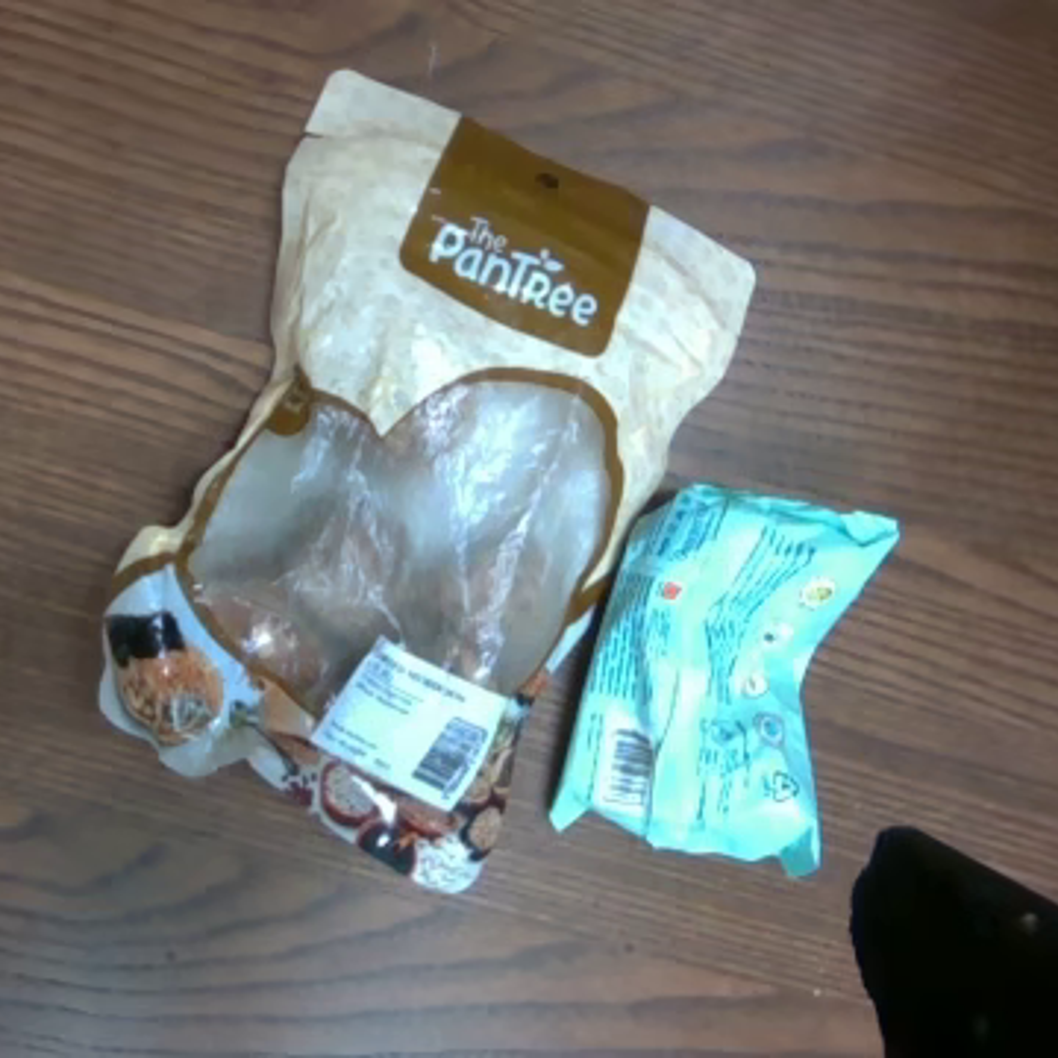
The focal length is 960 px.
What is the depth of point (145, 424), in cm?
30.5
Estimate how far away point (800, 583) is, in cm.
28.8
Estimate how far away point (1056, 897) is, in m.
0.328
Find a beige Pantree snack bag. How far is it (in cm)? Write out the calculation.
Pixel: (345, 618)
Opposite edges: (268, 779), (554, 164)
Span in pixels = √((554 - 268)² + (779 - 164)²) = 678 px
True span ≈ 21.1 cm
Depth = focal length · true span / span in pixels = 960 · 21.1 / 678 = 29.9 cm
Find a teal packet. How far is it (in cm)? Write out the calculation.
Pixel: (750, 568)
Opposite edges: (681, 850), (768, 496)
Span in pixels = √((768 - 681)² + (850 - 496)²) = 365 px
True span ≈ 11.2 cm
Depth = focal length · true span / span in pixels = 960 · 11.2 / 365 = 29.5 cm
